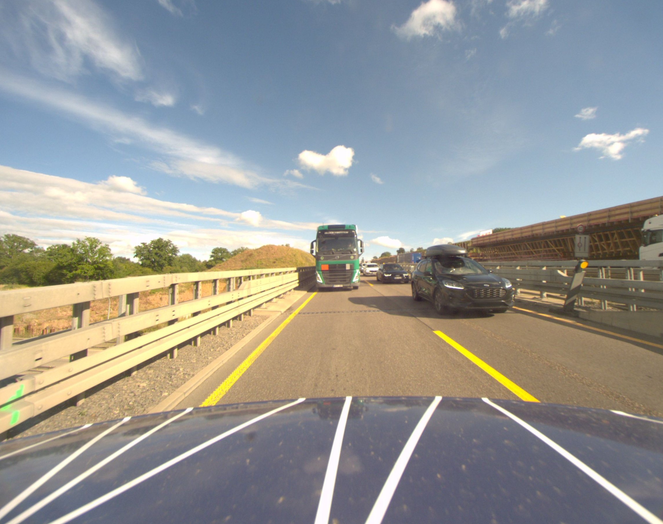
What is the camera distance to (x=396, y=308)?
9168 mm

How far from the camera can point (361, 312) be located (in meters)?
8.68

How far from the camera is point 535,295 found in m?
10.1

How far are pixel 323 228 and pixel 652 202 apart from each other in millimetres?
24166

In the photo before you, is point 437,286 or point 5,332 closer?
point 5,332

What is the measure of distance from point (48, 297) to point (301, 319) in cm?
8283

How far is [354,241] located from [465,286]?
8.97 meters

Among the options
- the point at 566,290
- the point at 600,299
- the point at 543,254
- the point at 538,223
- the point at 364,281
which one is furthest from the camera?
the point at 543,254

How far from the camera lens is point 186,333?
4169 millimetres

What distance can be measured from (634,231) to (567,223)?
4.85 meters

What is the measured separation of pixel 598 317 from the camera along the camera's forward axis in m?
6.28

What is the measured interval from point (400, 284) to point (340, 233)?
6.98 metres

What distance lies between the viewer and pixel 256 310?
294 inches

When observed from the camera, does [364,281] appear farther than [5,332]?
Yes

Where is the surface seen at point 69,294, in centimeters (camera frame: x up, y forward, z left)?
(-679, 5912, 5427)

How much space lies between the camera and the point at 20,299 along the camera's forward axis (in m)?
57.3

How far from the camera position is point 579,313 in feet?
22.0

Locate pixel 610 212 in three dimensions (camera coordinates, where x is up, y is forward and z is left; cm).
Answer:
(413, 2082, -2364)

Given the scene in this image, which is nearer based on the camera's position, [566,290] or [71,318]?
[71,318]

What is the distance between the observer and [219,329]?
526 centimetres

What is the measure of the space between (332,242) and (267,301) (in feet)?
24.2

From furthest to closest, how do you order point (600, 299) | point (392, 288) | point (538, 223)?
point (538, 223), point (392, 288), point (600, 299)

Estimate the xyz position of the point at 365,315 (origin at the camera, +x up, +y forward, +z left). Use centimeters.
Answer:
(-167, 814, -108)
